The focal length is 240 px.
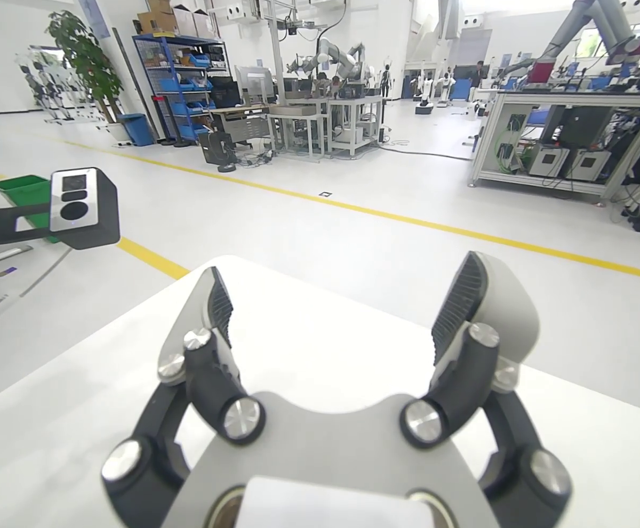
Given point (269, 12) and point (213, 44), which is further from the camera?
point (213, 44)

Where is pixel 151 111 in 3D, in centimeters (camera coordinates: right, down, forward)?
(-299.5, -274.9, 431.0)

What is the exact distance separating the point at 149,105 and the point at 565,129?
19.788 ft

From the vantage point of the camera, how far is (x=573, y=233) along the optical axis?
1.796 m

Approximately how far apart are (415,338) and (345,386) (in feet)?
0.512

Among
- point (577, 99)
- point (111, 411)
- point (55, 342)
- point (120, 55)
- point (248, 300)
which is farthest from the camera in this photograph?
point (120, 55)

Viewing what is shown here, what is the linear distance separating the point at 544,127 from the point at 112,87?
6.501 m

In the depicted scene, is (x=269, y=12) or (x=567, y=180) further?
(x=269, y=12)

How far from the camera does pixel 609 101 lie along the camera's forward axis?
181.5 cm

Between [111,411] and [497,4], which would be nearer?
[111,411]

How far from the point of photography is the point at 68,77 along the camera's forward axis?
519.7 cm

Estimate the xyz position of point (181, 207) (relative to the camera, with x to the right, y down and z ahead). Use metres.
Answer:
(-1.412, -0.590, 2.509)

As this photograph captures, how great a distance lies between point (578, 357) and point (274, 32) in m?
4.864

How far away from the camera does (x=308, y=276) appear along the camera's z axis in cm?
161.6

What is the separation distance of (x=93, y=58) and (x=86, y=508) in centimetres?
613.8

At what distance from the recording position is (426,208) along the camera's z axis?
228.2 centimetres

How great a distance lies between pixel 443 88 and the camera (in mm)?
6083

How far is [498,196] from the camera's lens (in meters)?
2.416

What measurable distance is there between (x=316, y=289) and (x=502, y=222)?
2227 millimetres

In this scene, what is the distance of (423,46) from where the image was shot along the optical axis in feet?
18.044

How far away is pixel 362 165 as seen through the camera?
11.285ft

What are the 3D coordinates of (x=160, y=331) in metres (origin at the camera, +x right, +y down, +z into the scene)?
(-0.307, 0.128, 0.491)

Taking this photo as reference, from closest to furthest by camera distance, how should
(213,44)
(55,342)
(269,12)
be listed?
(55,342) → (269,12) → (213,44)
